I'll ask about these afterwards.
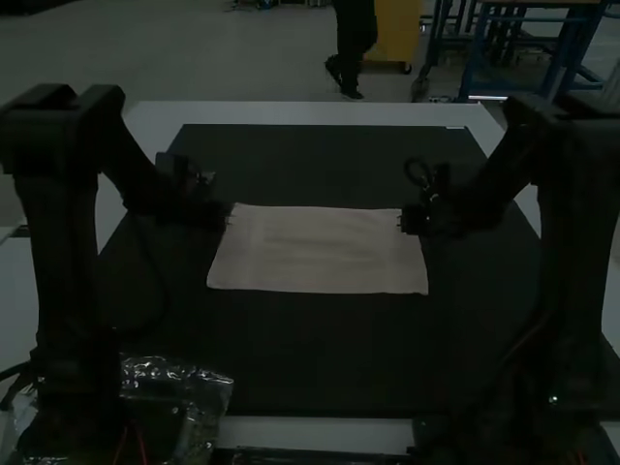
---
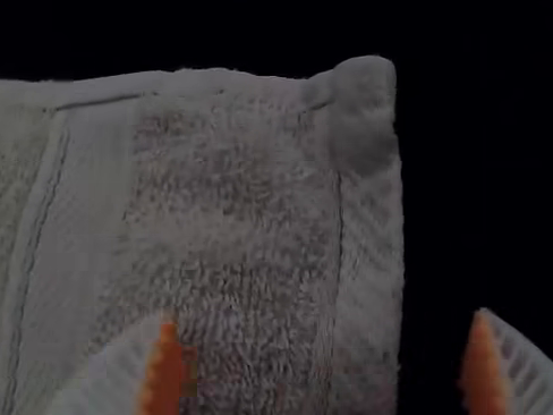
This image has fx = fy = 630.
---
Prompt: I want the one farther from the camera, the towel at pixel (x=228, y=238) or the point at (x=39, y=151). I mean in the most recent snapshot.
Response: The point at (x=39, y=151)

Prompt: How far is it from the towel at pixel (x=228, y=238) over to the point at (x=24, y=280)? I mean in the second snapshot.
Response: Roughly 53 mm

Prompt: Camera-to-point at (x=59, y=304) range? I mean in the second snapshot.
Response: Roughly 135 mm

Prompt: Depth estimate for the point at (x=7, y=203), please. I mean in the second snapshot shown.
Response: Roughly 149 mm

